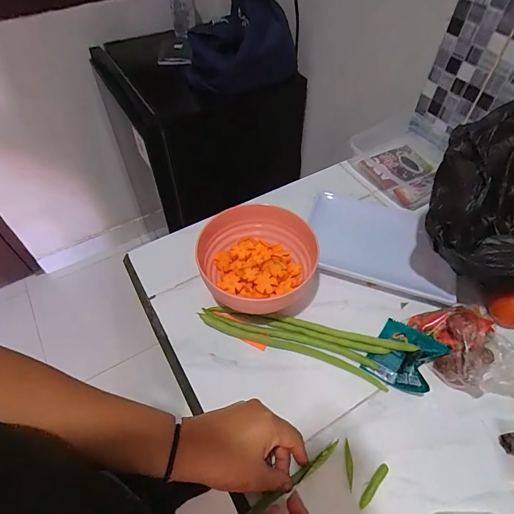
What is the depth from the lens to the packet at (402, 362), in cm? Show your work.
Edge pixels: (366, 356), (429, 389)
True span across the line of sight ≈ 8.3 cm
Span in the image = √((429 - 366)² + (389 - 356)²) = 71 px
Focal length ≈ 350 px
Distance from the camera = focal length × true span / span in the image = 350 × 8.3 / 71 = 40.9 cm
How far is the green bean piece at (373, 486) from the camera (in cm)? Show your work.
Edge pixels: (386, 464), (359, 508)
True span across the line of sight ≈ 5.0 cm
Span in the image = √((386 - 359)² + (508 - 464)²) = 52 px
Distance from the camera = focal length × true span / span in the image = 350 × 5.0 / 52 = 33.7 cm
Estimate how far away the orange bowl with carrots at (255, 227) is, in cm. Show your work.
Edge pixels: (194, 256), (319, 256)
True span across the line of sight ≈ 15.9 cm
Span in the image = 319 - 194 = 125 px
Distance from the camera = focal length × true span / span in the image = 350 × 15.9 / 125 = 44.5 cm
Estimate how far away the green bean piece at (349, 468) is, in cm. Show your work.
Edge pixels: (345, 438), (351, 491)
True span across the line of sight ≈ 5.3 cm
Span in the image = √((351 - 345)² + (491 - 438)²) = 53 px
Distance from the camera = focal length × true span / span in the image = 350 × 5.3 / 53 = 35.0 cm
